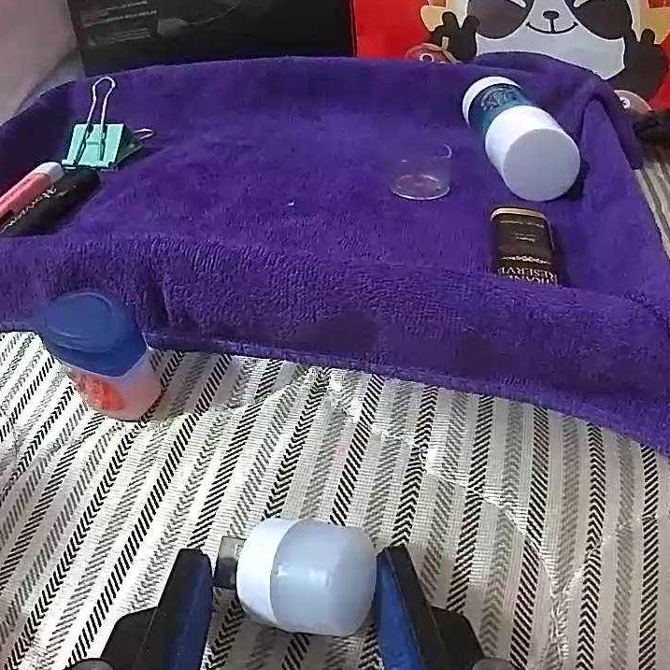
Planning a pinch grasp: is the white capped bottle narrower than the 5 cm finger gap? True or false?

True.

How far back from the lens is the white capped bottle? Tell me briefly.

Its depth is about 10.7 cm.

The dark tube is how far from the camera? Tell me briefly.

Roughly 24.2 cm.

